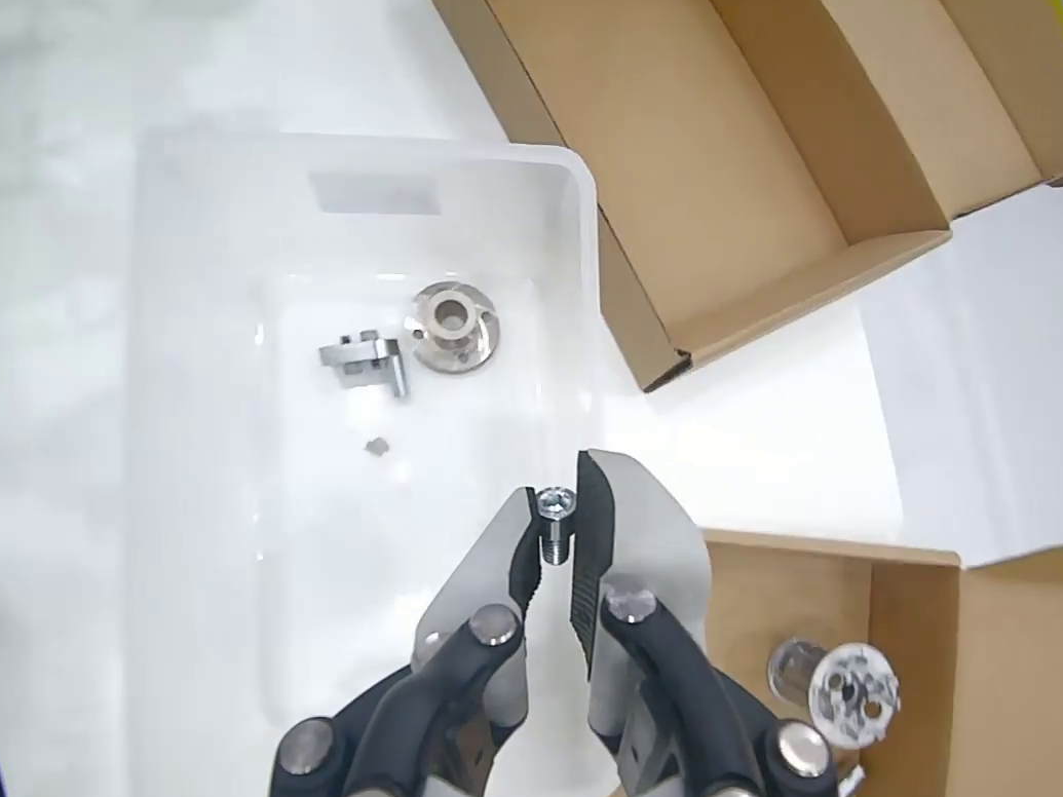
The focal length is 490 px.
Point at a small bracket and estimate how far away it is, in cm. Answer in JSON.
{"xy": [366, 359], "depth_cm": 28.2}
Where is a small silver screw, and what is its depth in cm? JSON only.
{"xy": [559, 519], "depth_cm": 11.6}
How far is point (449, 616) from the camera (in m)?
0.09
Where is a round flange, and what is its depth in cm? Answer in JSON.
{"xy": [452, 327], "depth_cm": 29.7}
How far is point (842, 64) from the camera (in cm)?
30.5
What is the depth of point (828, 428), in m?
0.35
